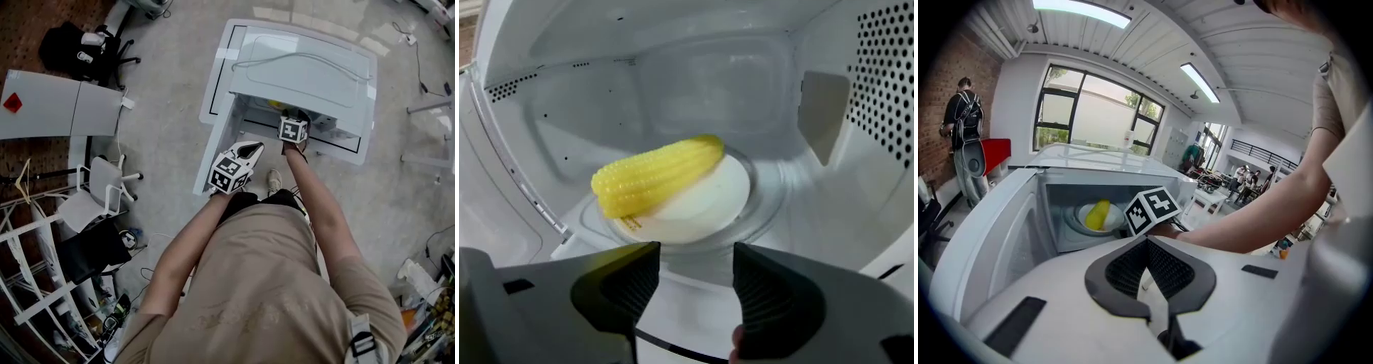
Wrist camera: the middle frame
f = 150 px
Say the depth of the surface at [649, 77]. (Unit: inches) 10.4in.
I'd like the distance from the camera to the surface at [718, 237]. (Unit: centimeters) 13.7cm.
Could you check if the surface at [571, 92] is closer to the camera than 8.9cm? No.
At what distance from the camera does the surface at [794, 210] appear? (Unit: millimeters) 138mm.
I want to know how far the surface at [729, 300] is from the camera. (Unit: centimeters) 12.0cm.
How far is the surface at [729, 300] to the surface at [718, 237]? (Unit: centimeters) 6.1cm.
